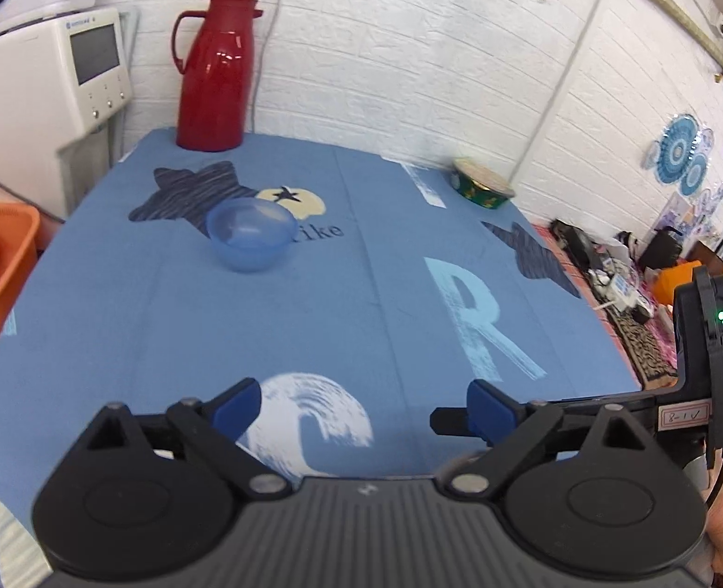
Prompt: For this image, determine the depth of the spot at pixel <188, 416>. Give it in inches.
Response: Somewhere near 3.3 inches.

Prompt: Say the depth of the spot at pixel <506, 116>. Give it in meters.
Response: The spot at pixel <506, 116> sits about 0.710 meters away.

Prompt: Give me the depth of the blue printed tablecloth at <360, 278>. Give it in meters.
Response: About 0.411 meters.

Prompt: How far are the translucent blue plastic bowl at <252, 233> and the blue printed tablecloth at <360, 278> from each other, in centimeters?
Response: Close to 14.3 centimeters.

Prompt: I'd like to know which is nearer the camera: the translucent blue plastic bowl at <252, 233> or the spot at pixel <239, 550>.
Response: Looks like the spot at pixel <239, 550>.

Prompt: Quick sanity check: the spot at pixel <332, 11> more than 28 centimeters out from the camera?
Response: Yes

